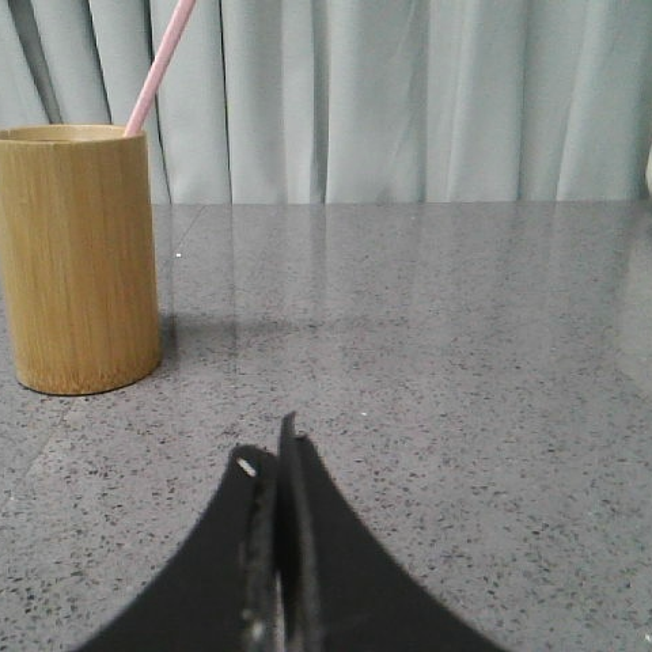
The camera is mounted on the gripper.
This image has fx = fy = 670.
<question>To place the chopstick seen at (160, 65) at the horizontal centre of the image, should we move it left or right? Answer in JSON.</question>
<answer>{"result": "right"}</answer>
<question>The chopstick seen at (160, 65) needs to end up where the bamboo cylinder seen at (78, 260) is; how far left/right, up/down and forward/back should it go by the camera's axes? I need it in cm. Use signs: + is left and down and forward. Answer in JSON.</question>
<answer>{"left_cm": 4.0, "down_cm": 9.5, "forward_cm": -0.4}</answer>
